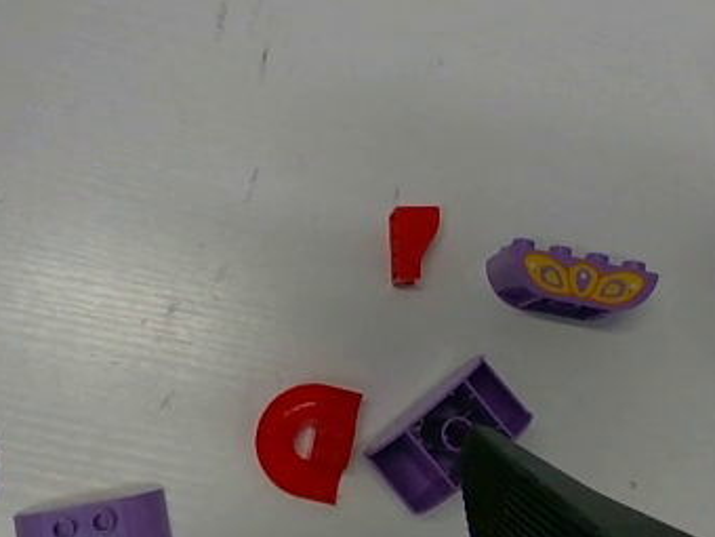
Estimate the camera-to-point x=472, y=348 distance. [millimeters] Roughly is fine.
365 mm
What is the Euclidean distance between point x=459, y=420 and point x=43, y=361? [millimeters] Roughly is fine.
174 mm
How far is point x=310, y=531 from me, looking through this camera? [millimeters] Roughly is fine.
339 mm
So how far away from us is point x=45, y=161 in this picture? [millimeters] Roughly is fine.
353 mm
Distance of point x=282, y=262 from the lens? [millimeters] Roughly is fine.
360 mm
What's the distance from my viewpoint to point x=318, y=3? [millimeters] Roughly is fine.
386 mm
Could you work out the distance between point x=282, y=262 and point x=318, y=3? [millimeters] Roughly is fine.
121 mm
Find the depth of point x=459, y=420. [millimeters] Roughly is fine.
318 mm
